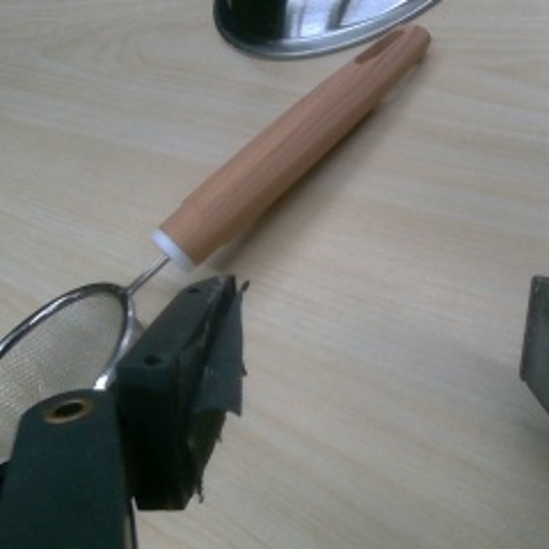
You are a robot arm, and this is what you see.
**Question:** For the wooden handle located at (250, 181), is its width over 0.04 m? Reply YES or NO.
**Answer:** NO

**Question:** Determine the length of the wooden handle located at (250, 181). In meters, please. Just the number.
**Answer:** 0.118

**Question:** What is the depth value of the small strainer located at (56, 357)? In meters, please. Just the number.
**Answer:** 0.178

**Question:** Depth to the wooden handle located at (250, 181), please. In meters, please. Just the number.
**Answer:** 0.158

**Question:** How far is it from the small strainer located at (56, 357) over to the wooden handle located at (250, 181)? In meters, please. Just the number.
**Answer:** 0.096

